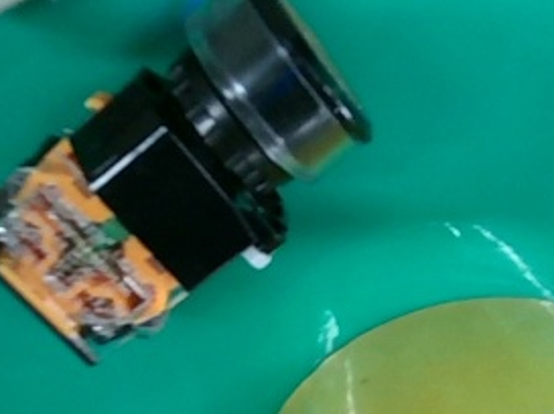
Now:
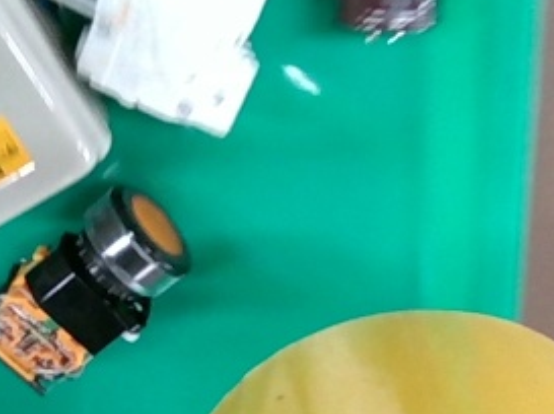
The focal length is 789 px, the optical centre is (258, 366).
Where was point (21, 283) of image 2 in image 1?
[63, 151]
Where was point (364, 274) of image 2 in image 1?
out of view
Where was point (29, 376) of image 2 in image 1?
[69, 329]
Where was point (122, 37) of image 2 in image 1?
out of view
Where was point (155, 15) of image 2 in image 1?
out of view
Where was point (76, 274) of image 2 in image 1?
[168, 130]
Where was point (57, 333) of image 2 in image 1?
[125, 248]
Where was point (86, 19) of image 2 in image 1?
out of view
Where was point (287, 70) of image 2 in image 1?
out of view
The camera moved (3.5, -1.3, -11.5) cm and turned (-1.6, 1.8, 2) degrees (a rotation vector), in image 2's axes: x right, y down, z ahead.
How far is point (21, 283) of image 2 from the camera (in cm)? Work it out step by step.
Match in image 1: (63, 151)
Lens distortion: small
Corrected for the turn = (63, 151) rotated by (1.6, -1.8, -2) degrees = (27, 133)
Disparity in y = 133 - 283 = -150 px
Pixels from centre = 133 - 366 = -233 px
Depth = (focal length * move down - pixels from centre * move ahead) / disparity = (789 * (-1.3) - (-233) * (-11.5)) / (-150) = (-1025.7 - 2679.5) / (-150) = -3705.2 / (-150) = 24.7 cm
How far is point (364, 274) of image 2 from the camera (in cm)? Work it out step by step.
Match in image 1: out of view, so can't triangulate
Depth by eye ≈ 27.6 cm
